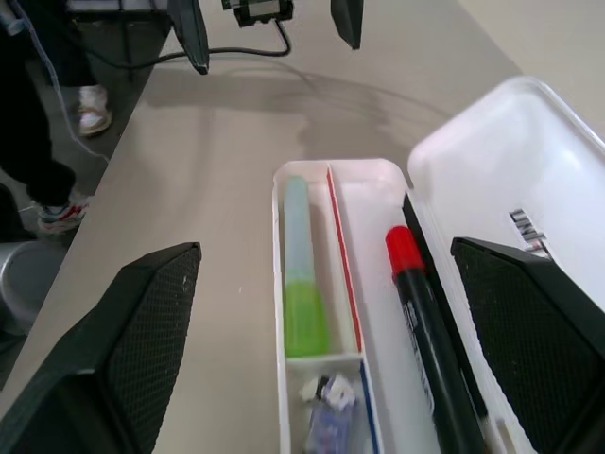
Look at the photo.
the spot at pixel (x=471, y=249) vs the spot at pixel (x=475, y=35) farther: spot at pixel (x=475, y=35)
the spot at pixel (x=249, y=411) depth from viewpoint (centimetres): 17.3
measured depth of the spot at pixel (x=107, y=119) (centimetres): 129.3
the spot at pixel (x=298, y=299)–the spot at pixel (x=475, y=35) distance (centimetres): 38.3
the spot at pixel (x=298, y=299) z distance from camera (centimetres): 18.1
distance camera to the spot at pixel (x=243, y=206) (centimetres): 24.5
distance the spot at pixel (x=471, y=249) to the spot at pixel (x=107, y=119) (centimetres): 145.1
